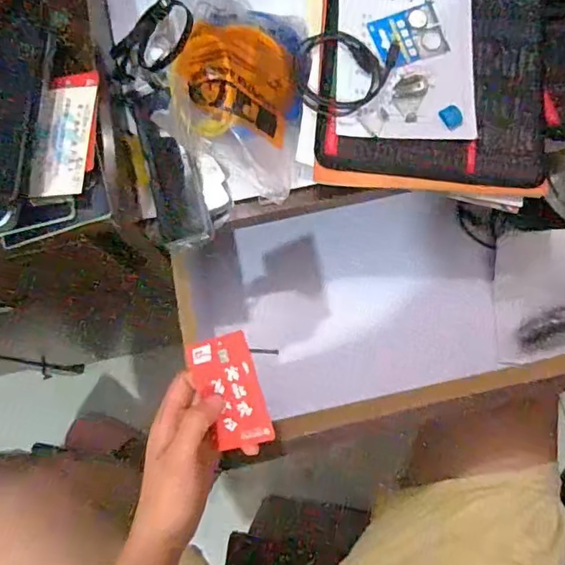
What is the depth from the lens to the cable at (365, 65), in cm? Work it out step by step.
Edges: (294, 62), (397, 62)
True size parallel to the image plane ~ 9.2 cm
Apparent size = 397 - 294 = 103 px
Focal length ~ 530 px
Depth = focal length * true size / apparent size = 530 * 9.2 / 103 = 47.3 cm
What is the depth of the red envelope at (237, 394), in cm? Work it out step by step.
Edges: (212, 337), (249, 455)
True size parallel to the image plane ~ 9.6 cm
Apparent size = sqrt((249 - 212)**2 + (455 - 337)**2) = 124 px
Depth = focal length * true size / apparent size = 530 * 9.6 / 124 = 41.0 cm
